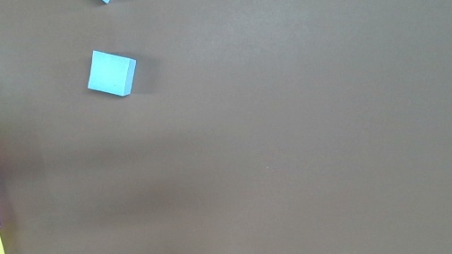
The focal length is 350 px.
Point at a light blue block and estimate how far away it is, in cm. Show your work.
Location: (113, 71)
Opposite edges: (91, 69), (133, 78)
Size in pixels = sqrt((133 - 91)**2 + (78 - 69)**2) = 43 px
Actual size ~ 6.9 cm
Distance = focal length * actual size / size in pixels = 350 * 6.9 / 43 = 56.2 cm
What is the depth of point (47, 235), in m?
0.69
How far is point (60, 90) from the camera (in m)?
0.62
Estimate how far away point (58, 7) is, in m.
0.59
